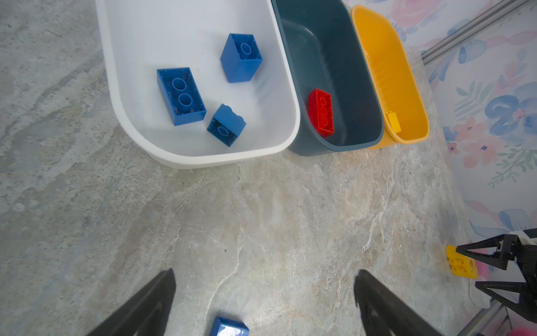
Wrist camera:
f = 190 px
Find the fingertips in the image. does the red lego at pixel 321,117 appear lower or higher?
higher
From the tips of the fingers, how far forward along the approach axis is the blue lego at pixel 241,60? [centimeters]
17.7 cm
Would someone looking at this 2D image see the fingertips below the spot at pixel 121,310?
no
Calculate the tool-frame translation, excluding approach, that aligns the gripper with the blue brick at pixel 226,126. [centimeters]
3.7 cm left, 3.9 cm up
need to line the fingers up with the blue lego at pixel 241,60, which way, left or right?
left
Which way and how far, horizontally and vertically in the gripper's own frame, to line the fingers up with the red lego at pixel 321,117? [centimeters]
9.1 cm right, 2.9 cm up
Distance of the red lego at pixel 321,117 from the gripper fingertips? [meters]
0.249 m
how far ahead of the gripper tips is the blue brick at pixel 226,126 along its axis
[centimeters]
13.4 cm
